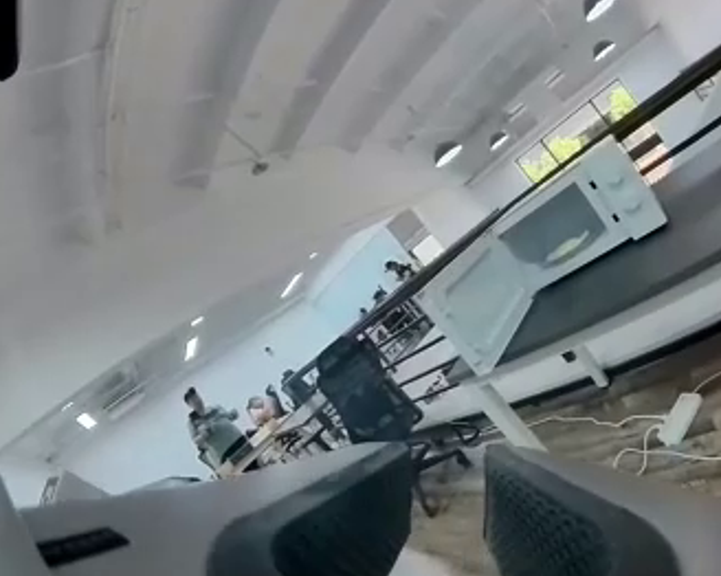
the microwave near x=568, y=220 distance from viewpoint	82.2 centimetres
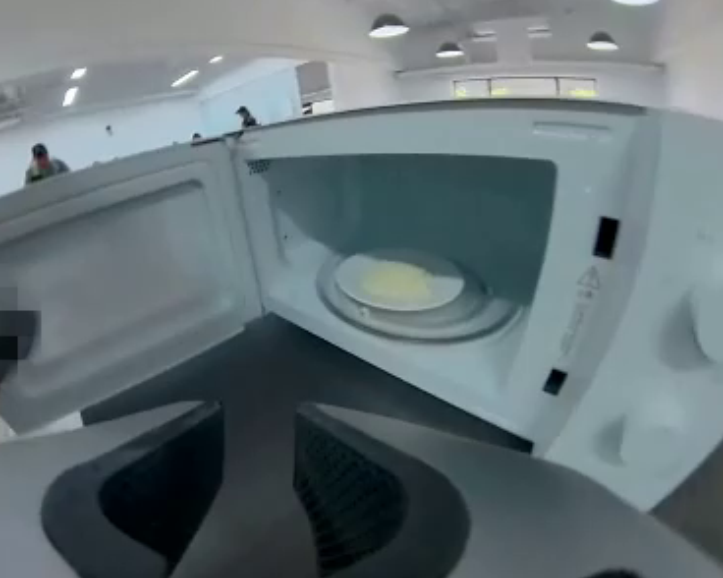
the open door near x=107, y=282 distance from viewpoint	22.6 centimetres
